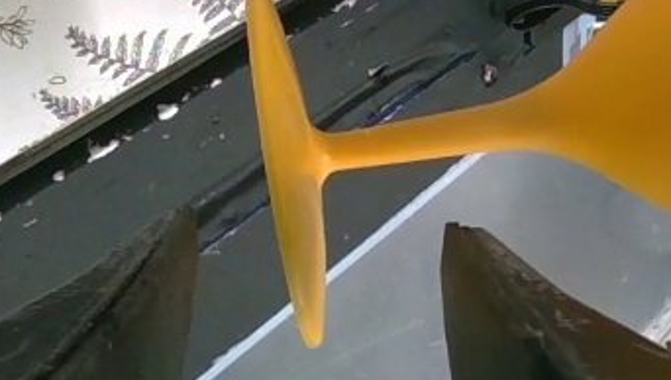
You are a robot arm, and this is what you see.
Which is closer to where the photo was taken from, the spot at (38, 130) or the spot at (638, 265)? the spot at (38, 130)
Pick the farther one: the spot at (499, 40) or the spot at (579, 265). the spot at (579, 265)
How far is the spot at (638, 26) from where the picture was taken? 15.4 cm
